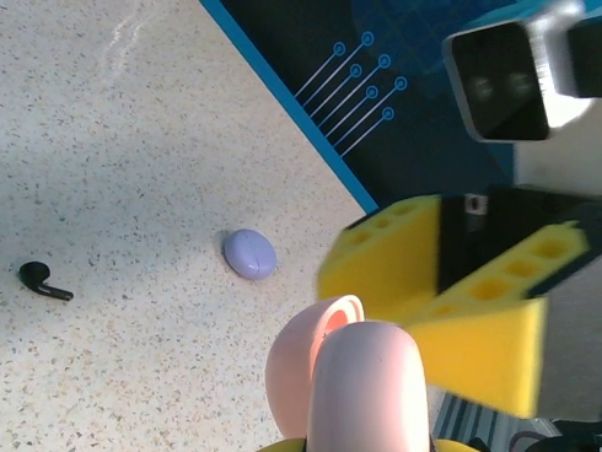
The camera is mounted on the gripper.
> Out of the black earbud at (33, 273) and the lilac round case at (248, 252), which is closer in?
Closer: the black earbud
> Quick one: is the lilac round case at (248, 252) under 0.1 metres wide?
yes
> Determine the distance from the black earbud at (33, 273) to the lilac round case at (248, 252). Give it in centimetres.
Roughly 17.0 centimetres in a straight line.
